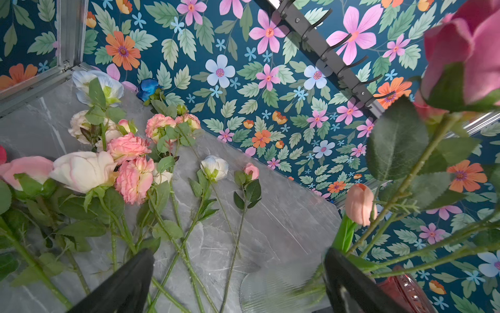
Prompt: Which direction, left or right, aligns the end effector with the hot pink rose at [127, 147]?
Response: I'm going with left.

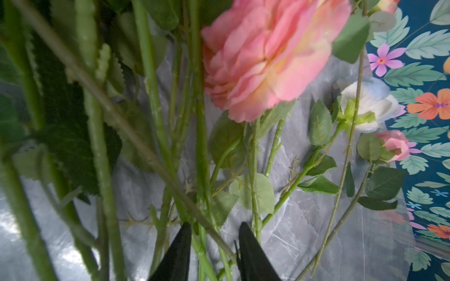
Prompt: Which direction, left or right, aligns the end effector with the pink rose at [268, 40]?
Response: I'm going with right.

